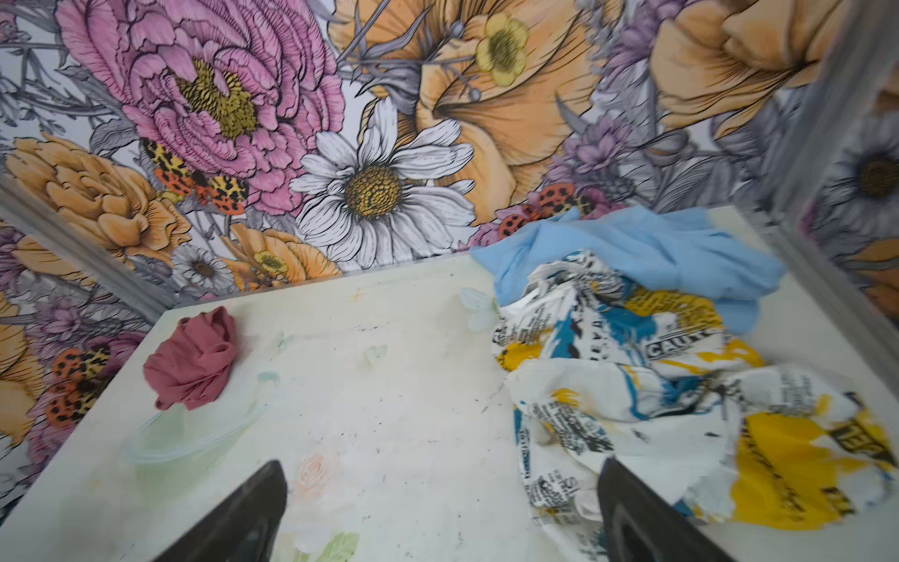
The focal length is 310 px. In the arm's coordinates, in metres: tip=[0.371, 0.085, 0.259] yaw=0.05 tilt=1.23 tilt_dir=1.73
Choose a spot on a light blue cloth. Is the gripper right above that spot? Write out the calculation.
Light blue cloth: pixel (669, 250)
Going straight down, the gripper lands at: (524, 558)
Error right in the picture ≈ 0.183 m
Error up in the picture ≈ 0.199 m
Picture right, in the arm's axes = (cos(yaw), sin(yaw)) = (cos(0.05), sin(0.05)) = (0.999, 0.050)
Picture up, in the arm's axes = (-sin(yaw), cos(yaw)) = (-0.050, 0.999)
Move = error right · picture right + error up · picture up = 0.183 · (0.999, 0.050) + 0.199 · (-0.050, 0.999) = (0.173, 0.208) m
New position = tip + move = (0.371, 0.085) + (0.173, 0.208) = (0.544, 0.293) m
Length of the move = √(0.173² + 0.208²) = 0.271 m
Lined up (within 0.02 m)? 0.271 ≥ 0.02, so no
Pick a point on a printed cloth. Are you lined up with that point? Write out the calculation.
Printed cloth: pixel (750, 441)
Going straight down, the gripper lands at: (524, 558)
Error right in the picture ≈ 0.190 m
Error up in the picture ≈ 0.059 m
Picture right, in the arm's axes = (cos(yaw), sin(yaw)) = (cos(0.05), sin(0.05)) = (0.999, 0.050)
Picture up, in the arm's axes = (-sin(yaw), cos(yaw)) = (-0.050, 0.999)
Move = error right · picture right + error up · picture up = 0.190 · (0.999, 0.050) + 0.059 · (-0.050, 0.999) = (0.187, 0.068) m
New position = tip + move = (0.371, 0.085) + (0.187, 0.068) = (0.558, 0.153) m
Length of the move = √(0.187² + 0.068²) = 0.199 m
Lined up (within 0.02 m)? 0.199 ≥ 0.02, so no
